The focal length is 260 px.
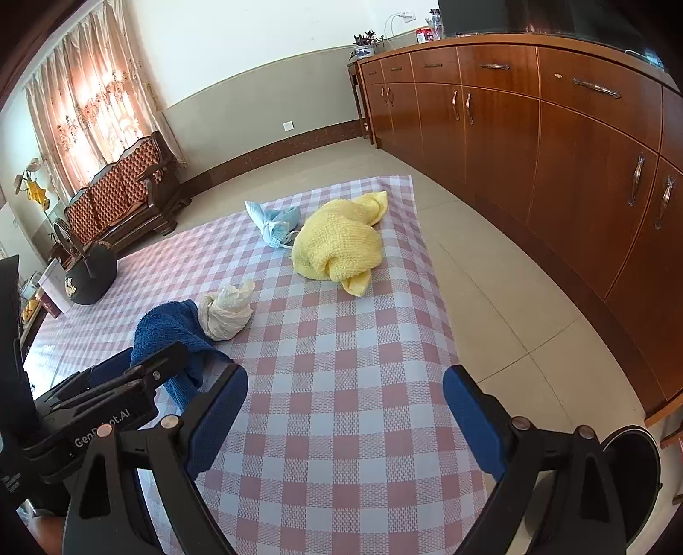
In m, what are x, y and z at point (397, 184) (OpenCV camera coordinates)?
(0.076, -0.157, 0.347)

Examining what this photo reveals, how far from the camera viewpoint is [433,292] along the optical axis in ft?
0.713

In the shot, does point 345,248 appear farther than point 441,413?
Yes

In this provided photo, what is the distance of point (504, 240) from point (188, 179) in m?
2.651

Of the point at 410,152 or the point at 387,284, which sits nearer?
the point at 387,284

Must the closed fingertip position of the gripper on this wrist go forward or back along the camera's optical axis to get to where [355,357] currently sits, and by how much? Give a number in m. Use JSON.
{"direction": "forward", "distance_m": 0.037}

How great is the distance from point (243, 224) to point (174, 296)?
14.2cm

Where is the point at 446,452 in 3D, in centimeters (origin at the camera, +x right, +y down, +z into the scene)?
(5.6, 8.6, 11.6)

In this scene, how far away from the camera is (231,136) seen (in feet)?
6.383

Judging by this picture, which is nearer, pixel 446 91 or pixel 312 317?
pixel 312 317

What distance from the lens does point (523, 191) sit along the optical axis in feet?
2.209

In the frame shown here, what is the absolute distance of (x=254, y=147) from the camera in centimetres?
209.4

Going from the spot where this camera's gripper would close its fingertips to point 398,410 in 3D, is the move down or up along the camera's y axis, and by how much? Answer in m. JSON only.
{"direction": "down", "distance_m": 0.028}

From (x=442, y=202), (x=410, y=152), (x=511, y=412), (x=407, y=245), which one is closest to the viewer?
(x=407, y=245)

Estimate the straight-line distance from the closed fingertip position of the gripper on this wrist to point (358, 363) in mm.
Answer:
35

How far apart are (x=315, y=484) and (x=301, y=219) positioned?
281 millimetres

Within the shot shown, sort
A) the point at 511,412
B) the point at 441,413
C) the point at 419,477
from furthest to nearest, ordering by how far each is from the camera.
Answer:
the point at 511,412
the point at 441,413
the point at 419,477

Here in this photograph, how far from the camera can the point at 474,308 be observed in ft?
2.282

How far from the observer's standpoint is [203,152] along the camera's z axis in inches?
77.25

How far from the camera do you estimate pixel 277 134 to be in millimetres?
2060

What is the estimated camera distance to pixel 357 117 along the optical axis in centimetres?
209.9

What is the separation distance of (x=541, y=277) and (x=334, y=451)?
0.897 metres

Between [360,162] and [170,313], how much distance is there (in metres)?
1.819

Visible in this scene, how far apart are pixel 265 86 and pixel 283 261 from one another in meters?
2.392

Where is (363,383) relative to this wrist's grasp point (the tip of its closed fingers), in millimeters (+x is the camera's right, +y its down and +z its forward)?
(11, 18, 23)

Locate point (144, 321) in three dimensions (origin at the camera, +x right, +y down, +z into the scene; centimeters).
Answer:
(-15.3, 2.1, 15.8)

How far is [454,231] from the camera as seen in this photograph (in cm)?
95.4
